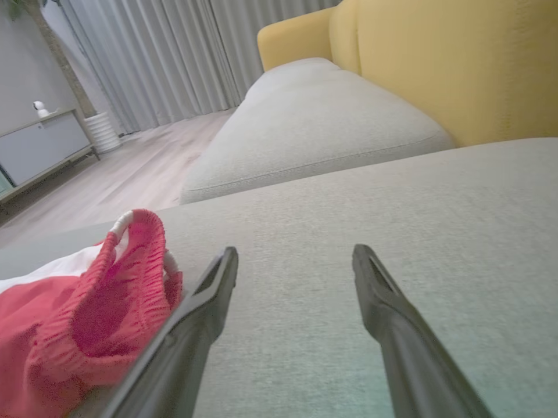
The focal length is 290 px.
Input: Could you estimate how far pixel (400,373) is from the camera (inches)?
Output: 2.4in
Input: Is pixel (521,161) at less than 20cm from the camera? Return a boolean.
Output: False
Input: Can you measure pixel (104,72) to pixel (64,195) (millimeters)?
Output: 2137mm
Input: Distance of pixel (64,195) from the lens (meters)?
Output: 2.090m
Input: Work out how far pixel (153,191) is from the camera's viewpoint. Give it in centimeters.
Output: 166.6cm
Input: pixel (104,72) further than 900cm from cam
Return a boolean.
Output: False
